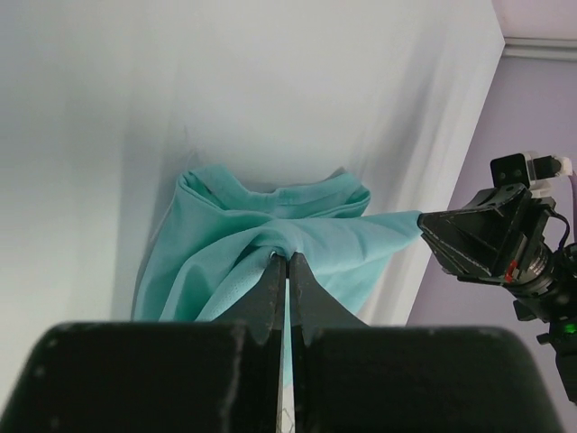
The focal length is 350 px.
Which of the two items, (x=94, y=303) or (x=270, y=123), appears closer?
(x=94, y=303)

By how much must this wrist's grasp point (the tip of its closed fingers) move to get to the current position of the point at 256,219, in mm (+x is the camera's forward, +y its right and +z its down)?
(48, -17, -14)

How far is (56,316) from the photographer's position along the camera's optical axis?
0.509 feet

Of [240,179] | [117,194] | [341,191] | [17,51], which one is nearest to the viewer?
[17,51]

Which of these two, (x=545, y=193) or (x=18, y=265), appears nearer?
(x=18, y=265)

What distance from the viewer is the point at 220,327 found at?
3.4cm

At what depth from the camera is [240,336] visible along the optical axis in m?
0.035

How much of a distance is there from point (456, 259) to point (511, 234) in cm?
5.5

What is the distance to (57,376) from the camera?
0.100 ft

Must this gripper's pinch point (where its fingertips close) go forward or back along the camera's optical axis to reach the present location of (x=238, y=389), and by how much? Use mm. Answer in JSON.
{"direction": "back", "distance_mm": 115}

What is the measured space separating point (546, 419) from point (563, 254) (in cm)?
41.1

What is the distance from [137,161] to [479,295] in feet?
2.497

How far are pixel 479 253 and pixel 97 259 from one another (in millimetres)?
305

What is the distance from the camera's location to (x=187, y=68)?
16.4 cm

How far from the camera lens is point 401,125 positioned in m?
0.381

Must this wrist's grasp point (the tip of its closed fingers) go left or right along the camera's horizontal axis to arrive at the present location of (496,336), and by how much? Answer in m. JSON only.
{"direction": "right", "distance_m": 0.021}

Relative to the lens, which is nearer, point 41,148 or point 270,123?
point 41,148

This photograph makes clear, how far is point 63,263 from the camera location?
15.0 cm

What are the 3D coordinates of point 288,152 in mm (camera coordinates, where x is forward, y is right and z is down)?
(245, -1, -42)

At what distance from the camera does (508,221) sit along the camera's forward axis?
12.79 inches

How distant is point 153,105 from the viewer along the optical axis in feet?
0.517

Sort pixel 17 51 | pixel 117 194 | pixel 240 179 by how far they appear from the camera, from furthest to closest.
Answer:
pixel 240 179
pixel 117 194
pixel 17 51

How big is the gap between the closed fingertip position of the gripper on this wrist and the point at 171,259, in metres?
0.072

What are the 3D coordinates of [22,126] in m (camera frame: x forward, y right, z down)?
(0.123, -0.094, -0.031)

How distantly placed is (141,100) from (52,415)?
0.484 feet

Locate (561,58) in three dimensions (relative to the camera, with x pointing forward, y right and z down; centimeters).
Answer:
(60.4, 47.2, -26.8)

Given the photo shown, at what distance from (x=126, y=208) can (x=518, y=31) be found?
26.73 inches
